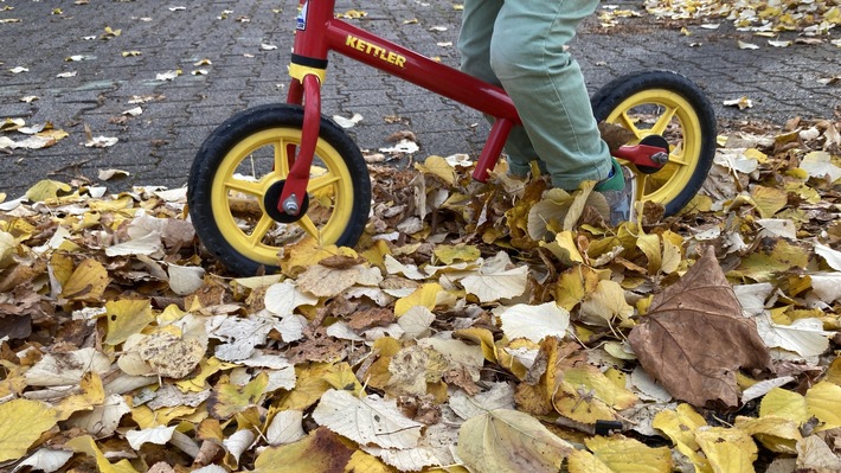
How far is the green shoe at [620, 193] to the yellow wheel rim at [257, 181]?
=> about 0.58m
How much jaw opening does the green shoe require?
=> about 0.06m
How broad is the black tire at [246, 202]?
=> about 0.28m
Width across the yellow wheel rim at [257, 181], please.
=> about 0.22m
